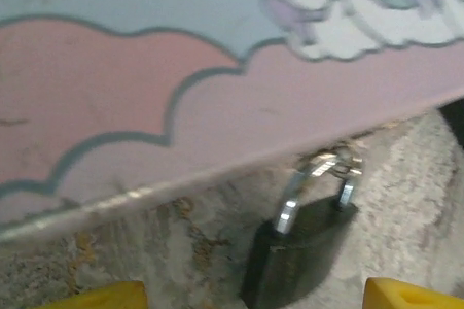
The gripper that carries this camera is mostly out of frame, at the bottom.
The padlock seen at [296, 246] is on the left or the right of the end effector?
Right.
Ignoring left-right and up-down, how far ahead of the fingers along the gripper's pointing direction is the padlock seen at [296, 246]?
12 millimetres.
